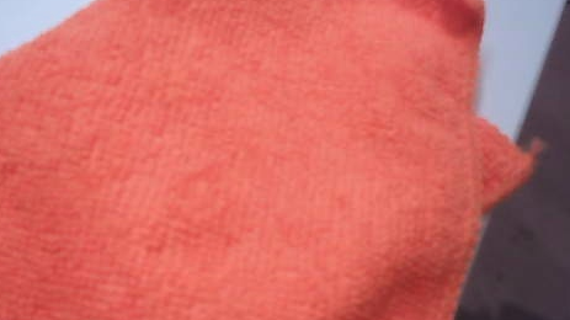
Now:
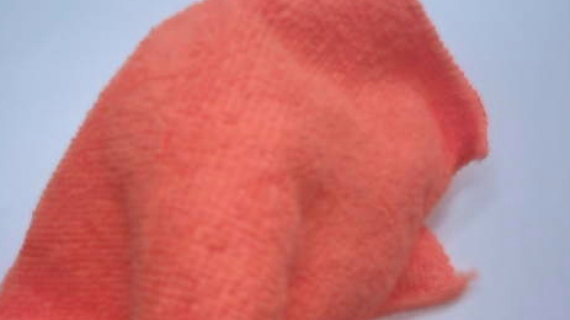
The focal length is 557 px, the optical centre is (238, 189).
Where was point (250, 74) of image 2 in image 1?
moved
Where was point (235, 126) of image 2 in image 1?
moved
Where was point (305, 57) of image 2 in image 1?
moved
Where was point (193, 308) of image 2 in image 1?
moved
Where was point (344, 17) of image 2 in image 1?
moved
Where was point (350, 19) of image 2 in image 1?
moved
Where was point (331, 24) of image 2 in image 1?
moved
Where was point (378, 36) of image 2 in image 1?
moved
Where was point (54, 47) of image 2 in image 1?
out of view
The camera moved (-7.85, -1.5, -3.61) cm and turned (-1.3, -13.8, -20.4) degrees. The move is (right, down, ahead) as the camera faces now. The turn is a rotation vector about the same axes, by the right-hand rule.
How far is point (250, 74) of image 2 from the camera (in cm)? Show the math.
Same point in image 1: it moved, so can't triangulate
Estimated depth ≈ 9.9 cm
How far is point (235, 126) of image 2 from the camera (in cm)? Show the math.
Same point in image 1: it moved, so can't triangulate
Estimated depth ≈ 9.5 cm
